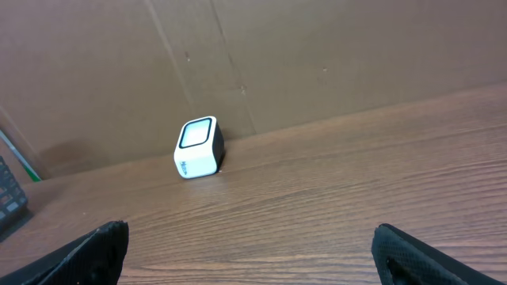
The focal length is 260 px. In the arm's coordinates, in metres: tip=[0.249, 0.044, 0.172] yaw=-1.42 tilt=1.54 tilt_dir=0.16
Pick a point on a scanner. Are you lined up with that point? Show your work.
Scanner: at (198, 148)
Going straight down, the gripper lands: below the image
Offset right in the image ≈ -0.158 m
Offset up in the image ≈ 0.398 m
Image right, in the arm's axes = (cos(yaw), sin(yaw)) = (cos(-1.42), sin(-1.42)) = (0.150, -0.989)
Image up, in the arm's axes = (-sin(yaw), cos(yaw)) = (0.989, 0.150)
Move = offset right * image right + offset up * image up = -0.158 * (0.150, -0.989) + 0.398 * (0.989, 0.150) = (0.370, 0.216) m
New position = tip + move = (0.249, 0.044) + (0.370, 0.216) = (0.619, 0.260) m
Length of the move = sqrt(0.370^2 + 0.216^2) = 0.428 m
Lined up (within 0.02 m)? 0.428 >= 0.02, so no
